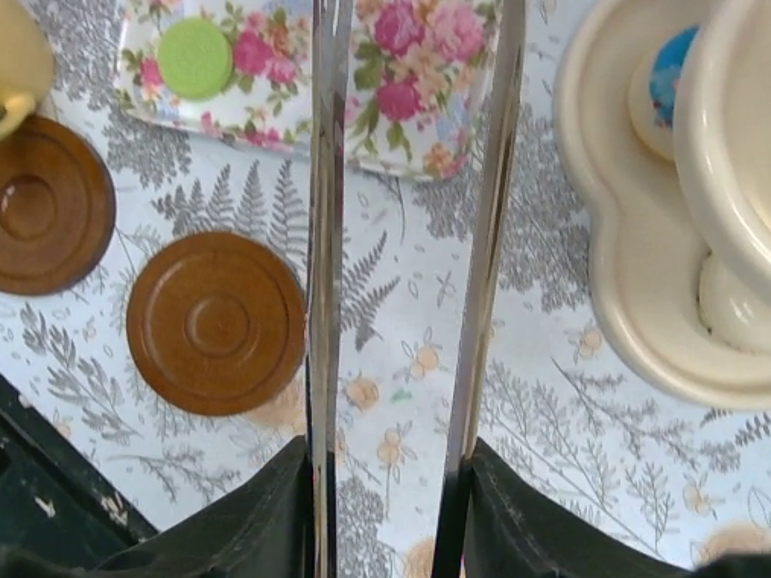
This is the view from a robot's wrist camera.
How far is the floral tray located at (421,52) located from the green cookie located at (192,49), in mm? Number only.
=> 134
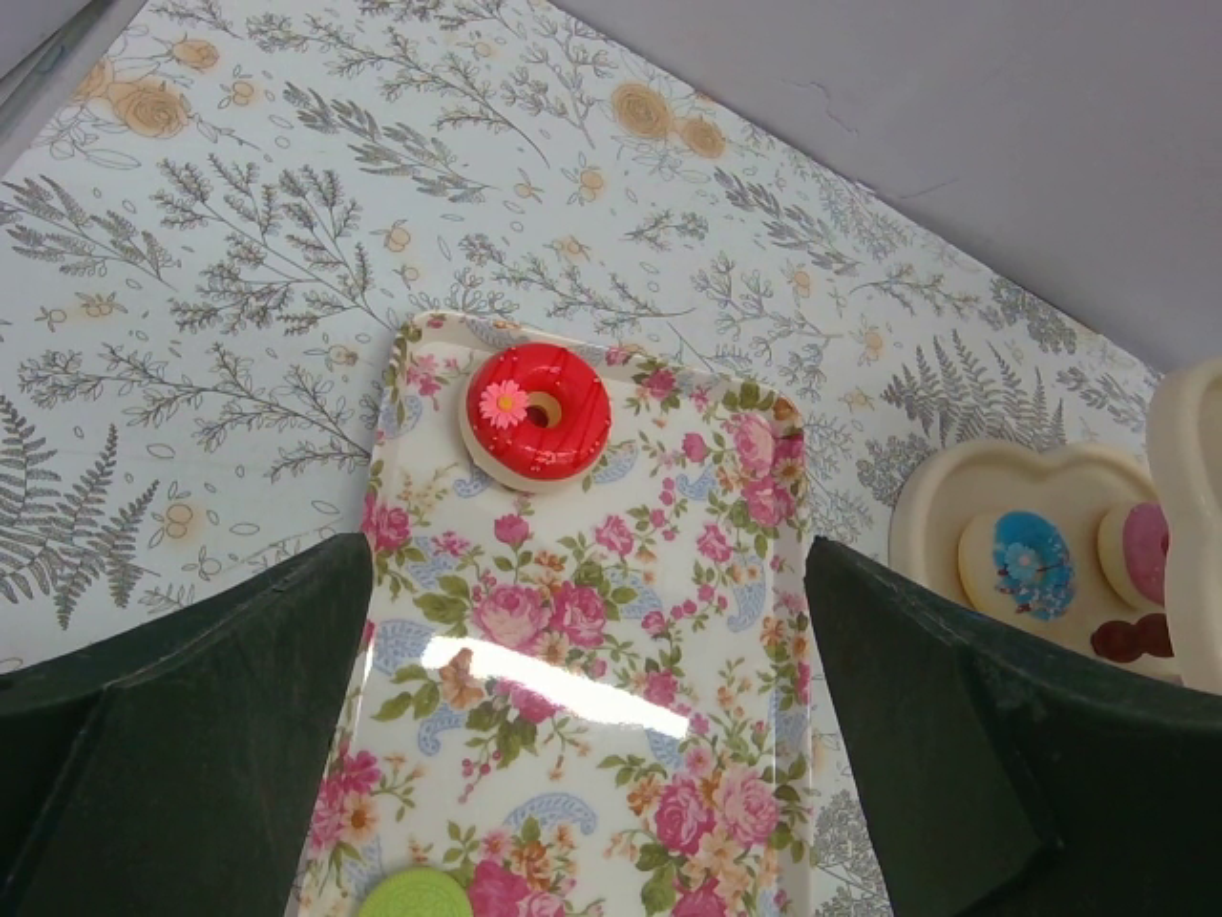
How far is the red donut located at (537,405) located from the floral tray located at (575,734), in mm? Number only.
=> 143
